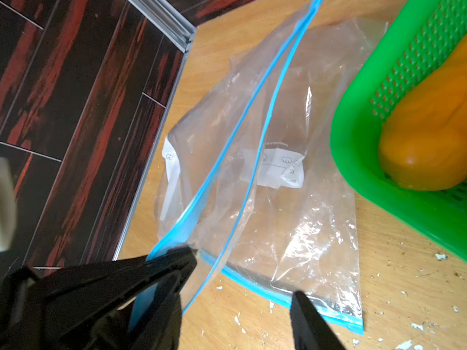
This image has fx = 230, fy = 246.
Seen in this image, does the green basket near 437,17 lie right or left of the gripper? Right.
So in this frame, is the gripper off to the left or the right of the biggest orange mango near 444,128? Left.
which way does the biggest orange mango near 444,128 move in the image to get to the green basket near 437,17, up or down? Up.
